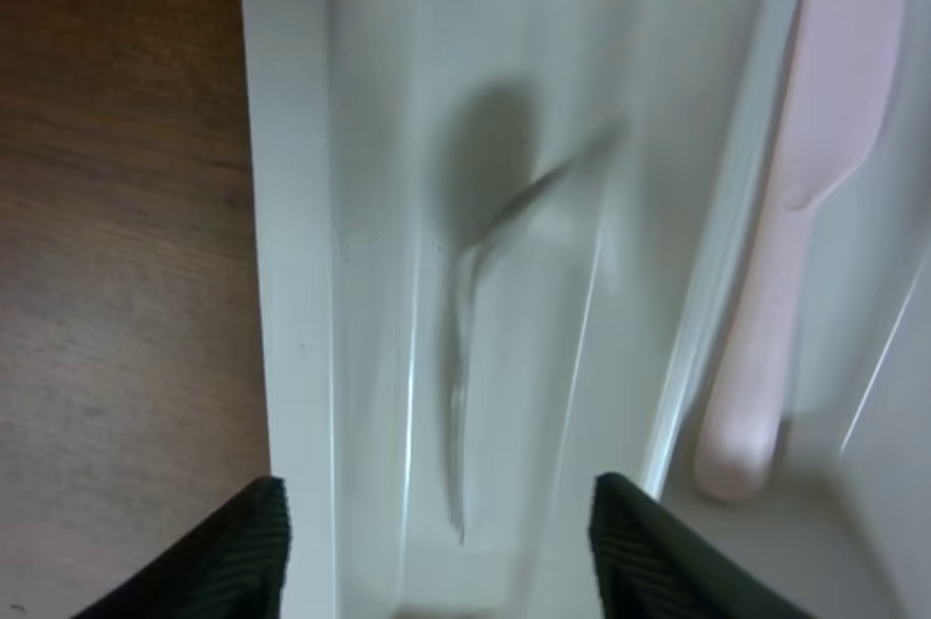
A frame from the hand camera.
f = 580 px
> What lateral correction lines the TCP up with the utensil handle @ [747, 397]?
3.6 in to the right
